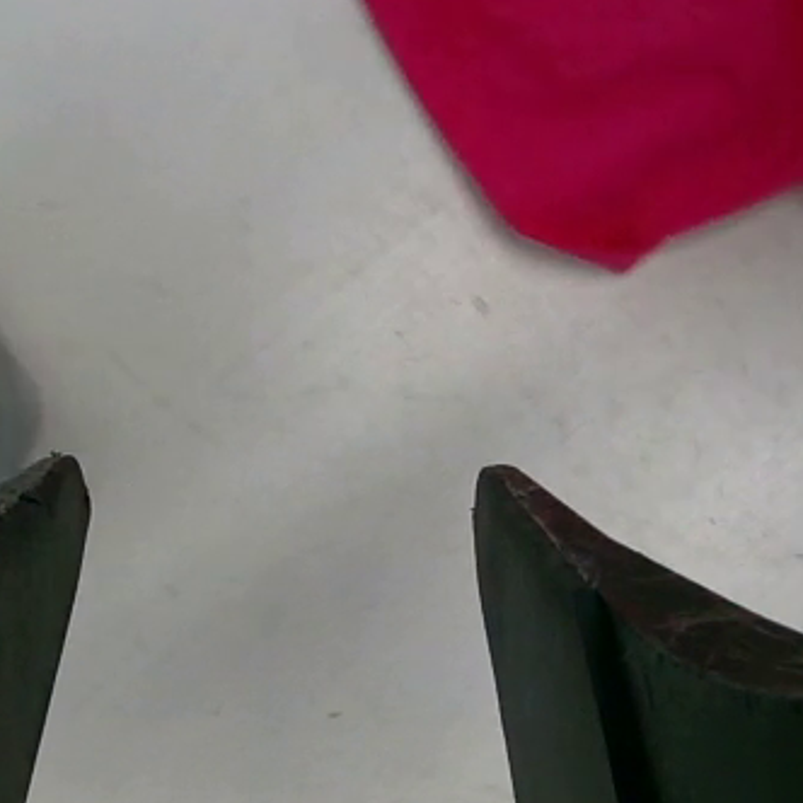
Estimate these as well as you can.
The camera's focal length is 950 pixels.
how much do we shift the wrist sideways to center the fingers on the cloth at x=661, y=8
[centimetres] right by 13.7
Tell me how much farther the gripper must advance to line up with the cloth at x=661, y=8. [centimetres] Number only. 25.2
